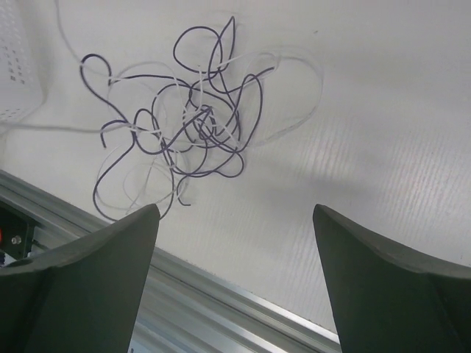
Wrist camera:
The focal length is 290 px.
**Question:** Determine the left-right offset of the white basket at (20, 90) from the fingertips. I need it in inches. Reply in plain English.
**Answer:** Roughly 10.6 inches left.

**Question:** If the end effector travels 13 inches straight along where it's pointed, does it stop short of the white basket?
**Answer:** nope

